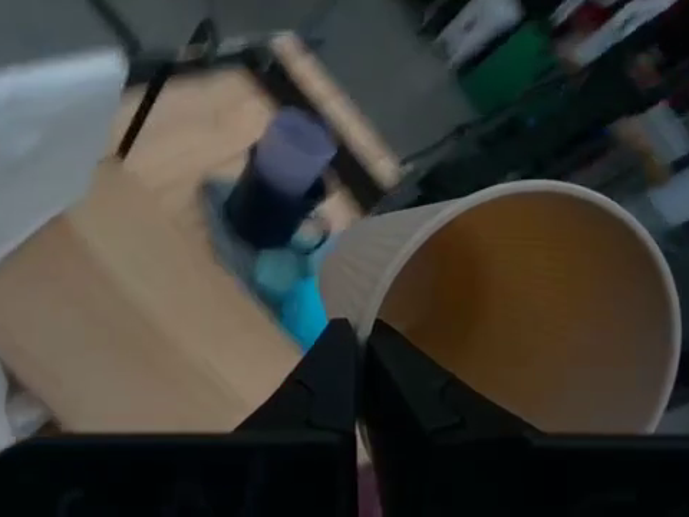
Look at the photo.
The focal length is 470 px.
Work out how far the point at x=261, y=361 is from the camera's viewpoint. 0.436 m.
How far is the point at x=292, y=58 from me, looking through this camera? 0.827 m.
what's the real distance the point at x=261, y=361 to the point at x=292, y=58 0.600 m.
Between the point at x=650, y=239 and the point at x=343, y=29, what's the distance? 3.606 m.
